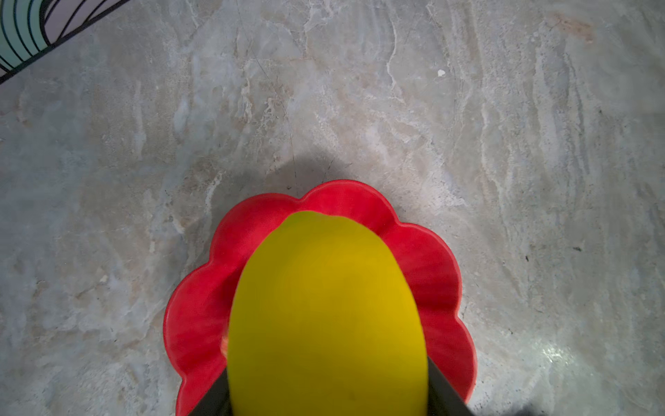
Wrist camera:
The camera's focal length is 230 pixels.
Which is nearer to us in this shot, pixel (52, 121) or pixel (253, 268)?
That would be pixel (253, 268).
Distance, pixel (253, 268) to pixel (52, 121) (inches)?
12.6 in or so.
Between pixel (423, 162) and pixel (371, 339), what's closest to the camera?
The closer one is pixel (371, 339).
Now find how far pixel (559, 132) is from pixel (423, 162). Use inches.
My estimate is 6.4 in.
